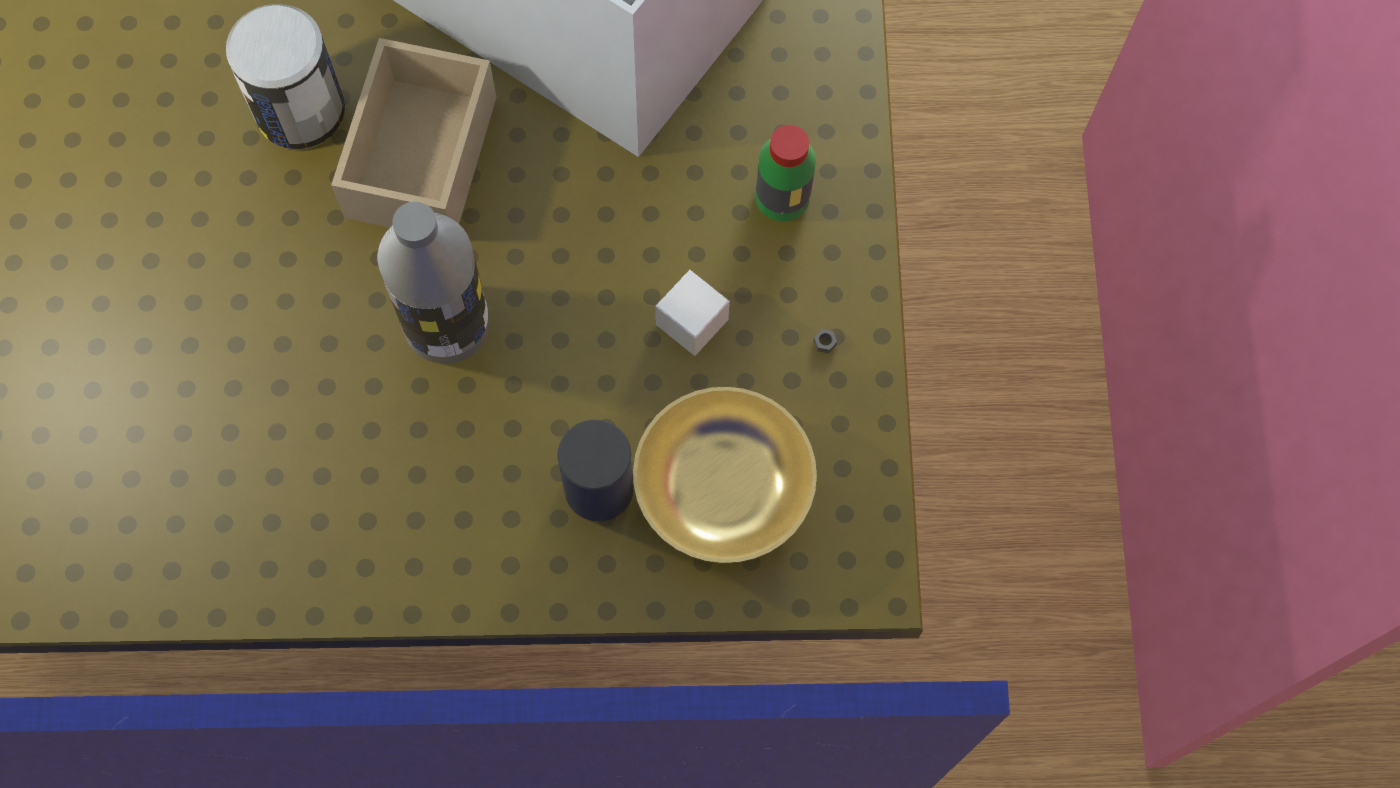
How far do you reckon the bowl at x=724, y=474 is from the bin at x=414, y=133? Roughly is fine.
The distance is about 0.4 m.
Let me know the depth of the bowl. Roughly is fine.
1.4 m from the camera.
